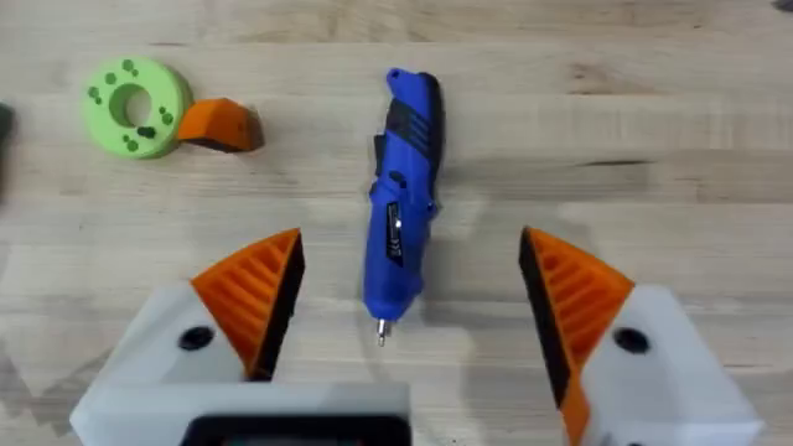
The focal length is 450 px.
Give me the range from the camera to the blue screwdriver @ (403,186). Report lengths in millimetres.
356
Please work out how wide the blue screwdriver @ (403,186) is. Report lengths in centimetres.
5.3
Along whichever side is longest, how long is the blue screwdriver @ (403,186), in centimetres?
22.2
